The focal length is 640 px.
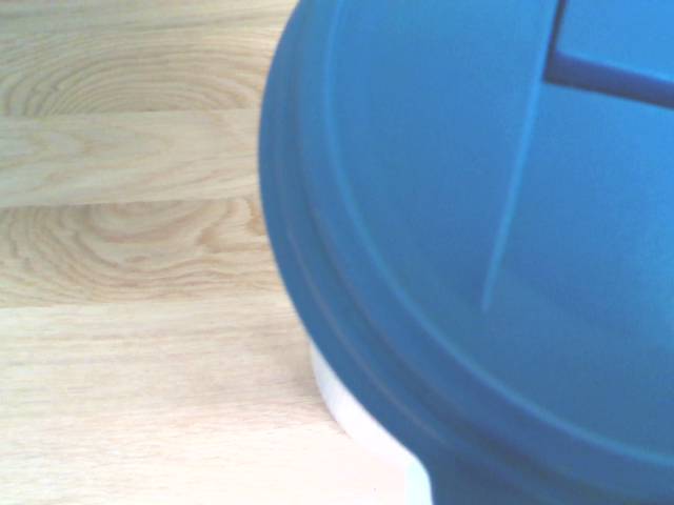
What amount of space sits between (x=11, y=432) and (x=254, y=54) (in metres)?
0.226

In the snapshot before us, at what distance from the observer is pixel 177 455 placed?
29.2 centimetres

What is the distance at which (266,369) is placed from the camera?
1.001 ft

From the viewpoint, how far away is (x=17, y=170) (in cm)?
32.7

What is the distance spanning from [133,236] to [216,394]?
0.090 meters

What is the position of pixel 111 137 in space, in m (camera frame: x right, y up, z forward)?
(-0.119, 0.057, 0.337)

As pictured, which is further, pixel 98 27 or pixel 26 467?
pixel 98 27

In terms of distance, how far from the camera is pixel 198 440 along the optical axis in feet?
0.965

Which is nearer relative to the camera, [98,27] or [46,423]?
[46,423]

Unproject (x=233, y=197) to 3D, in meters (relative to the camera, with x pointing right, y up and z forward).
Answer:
(-0.054, 0.026, 0.330)

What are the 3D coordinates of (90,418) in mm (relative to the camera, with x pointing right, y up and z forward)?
(-113, -78, 294)

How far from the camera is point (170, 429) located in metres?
0.295

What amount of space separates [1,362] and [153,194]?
10.6 centimetres

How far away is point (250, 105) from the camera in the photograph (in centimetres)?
34.6

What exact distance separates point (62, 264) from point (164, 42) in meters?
0.134

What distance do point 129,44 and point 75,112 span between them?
0.049 meters

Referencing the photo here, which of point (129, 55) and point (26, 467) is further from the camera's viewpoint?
point (129, 55)

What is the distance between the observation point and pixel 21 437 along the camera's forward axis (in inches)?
11.39

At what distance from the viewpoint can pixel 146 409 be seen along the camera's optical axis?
11.67 inches

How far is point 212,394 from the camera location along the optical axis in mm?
300
